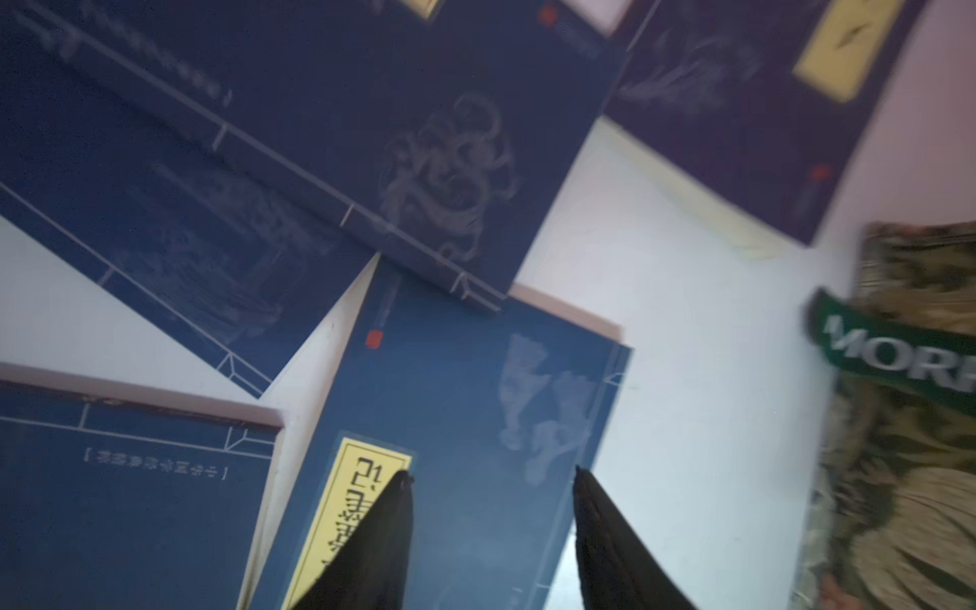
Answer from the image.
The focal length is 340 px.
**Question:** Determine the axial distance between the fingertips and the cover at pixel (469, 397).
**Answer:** 0.060m.

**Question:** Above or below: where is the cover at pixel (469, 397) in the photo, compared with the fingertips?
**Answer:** Above.

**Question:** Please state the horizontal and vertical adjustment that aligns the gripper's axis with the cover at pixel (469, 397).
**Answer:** Left: 0.009m, down: 0.022m.

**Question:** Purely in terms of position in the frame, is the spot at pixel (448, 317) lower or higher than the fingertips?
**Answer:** Higher.

